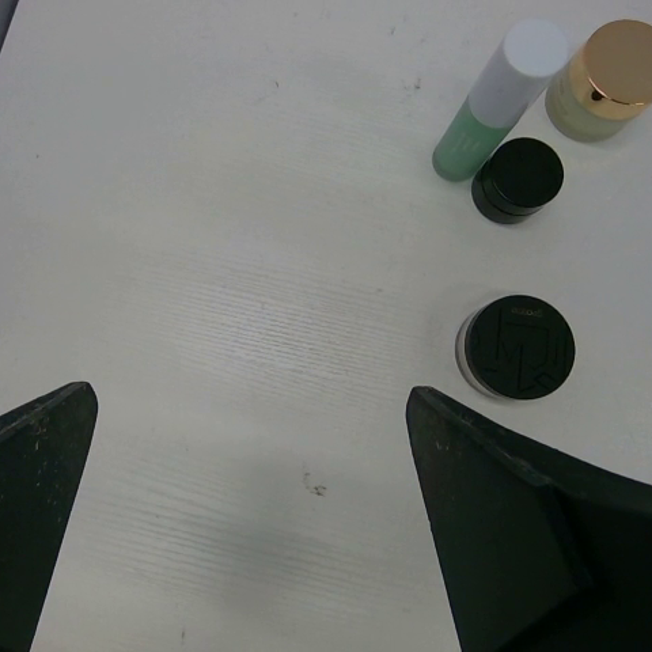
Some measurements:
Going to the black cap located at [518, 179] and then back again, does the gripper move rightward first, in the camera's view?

yes

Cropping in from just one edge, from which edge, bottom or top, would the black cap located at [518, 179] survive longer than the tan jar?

top

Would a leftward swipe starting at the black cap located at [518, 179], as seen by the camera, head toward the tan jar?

no

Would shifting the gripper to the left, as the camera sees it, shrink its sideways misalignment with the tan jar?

no

